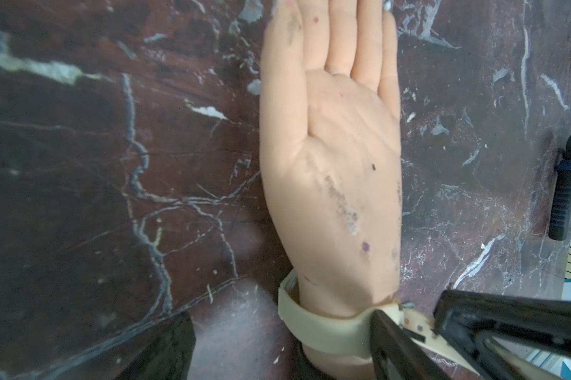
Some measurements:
- Camera distance of the beige strap near (340,337)? Reply in plain English.
- Roughly 0.09 m from the viewpoint.
- Say whether the arm needs to shift left or right to align with the beige strap near (340,337). Reply in plain English.
- Pretty sure it's right.
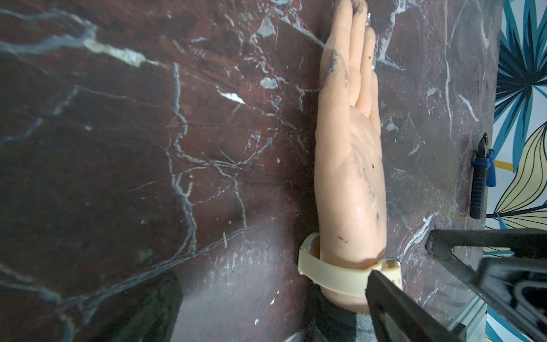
- Camera distance of the beige strap near (342,280)? Reply in plain English.
- Roughly 0.11 m from the viewpoint.
- Say whether the arm needs to shift left or right to align with the beige strap near (342,280). Reply in plain English.
- Pretty sure it's right.
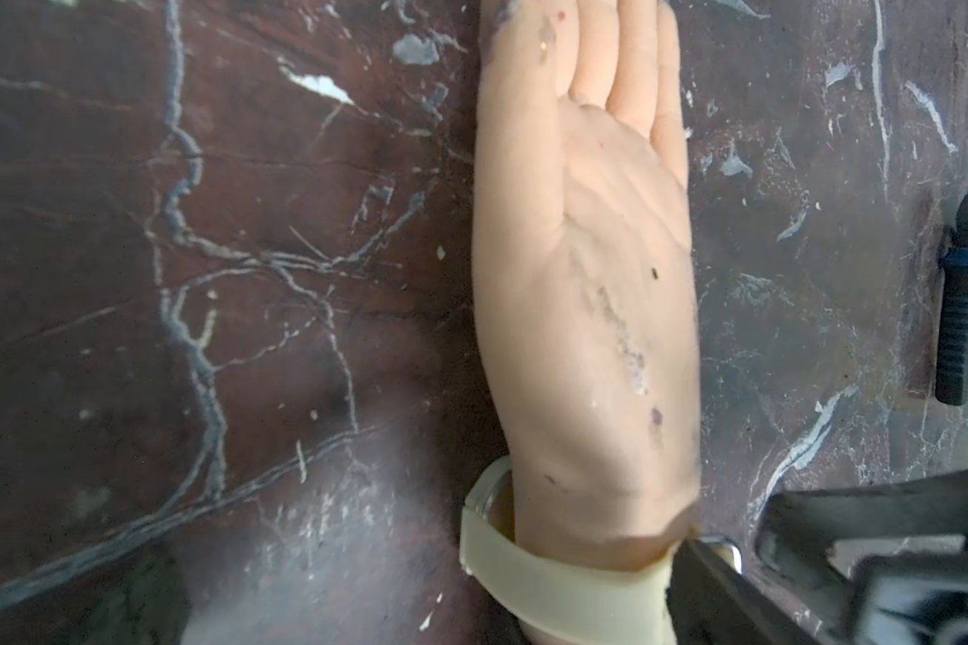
- Camera distance of the beige strap near (601,609)? Reply in plain English.
- Roughly 0.11 m from the viewpoint.
- Say whether the arm needs to shift left or right to align with the beige strap near (601,609). Reply in plain English.
- Pretty sure it's right.
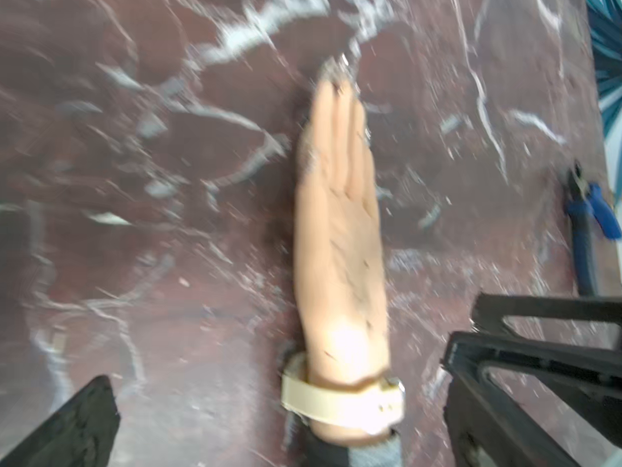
- Camera distance of the beige strap near (369,408)? Reply in plain English.
- Roughly 0.17 m from the viewpoint.
- Say whether the arm needs to shift left or right to align with the beige strap near (369,408). Reply in plain English.
- Pretty sure it's right.
